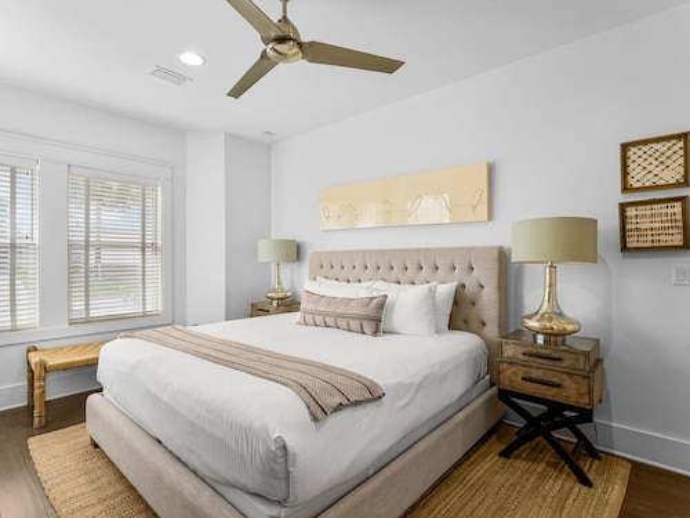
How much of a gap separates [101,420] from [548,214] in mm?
3203

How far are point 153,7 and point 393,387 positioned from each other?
2.53 m

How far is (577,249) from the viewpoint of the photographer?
2.28 metres

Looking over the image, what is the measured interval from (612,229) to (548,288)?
0.57 metres

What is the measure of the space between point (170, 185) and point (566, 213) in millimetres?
3871

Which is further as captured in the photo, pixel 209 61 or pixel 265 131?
pixel 265 131

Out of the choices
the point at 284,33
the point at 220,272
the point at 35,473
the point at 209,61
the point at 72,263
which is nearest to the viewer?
the point at 284,33

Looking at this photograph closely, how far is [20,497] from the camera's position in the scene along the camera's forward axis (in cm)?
197

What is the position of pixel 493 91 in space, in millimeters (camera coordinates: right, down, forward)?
(1153, -1303, 3042)

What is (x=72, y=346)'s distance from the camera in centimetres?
343

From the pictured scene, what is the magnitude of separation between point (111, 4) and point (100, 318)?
2809mm

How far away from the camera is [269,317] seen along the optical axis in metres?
3.43

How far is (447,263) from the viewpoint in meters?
3.15

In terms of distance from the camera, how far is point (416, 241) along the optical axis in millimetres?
3508

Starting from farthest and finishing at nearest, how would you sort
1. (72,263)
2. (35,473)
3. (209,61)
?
(72,263) → (209,61) → (35,473)

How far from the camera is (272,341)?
2442mm

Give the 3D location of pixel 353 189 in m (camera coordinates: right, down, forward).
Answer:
(0.08, -0.70, 3.90)

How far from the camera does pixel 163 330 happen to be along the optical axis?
8.54 feet

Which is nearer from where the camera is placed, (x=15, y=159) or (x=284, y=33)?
(x=284, y=33)

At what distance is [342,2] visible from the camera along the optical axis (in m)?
2.21

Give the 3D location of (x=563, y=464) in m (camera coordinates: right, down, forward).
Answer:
(1.31, 1.24, 2.34)

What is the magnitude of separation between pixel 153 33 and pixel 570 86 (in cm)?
283

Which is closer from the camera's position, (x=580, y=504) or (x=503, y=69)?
(x=580, y=504)
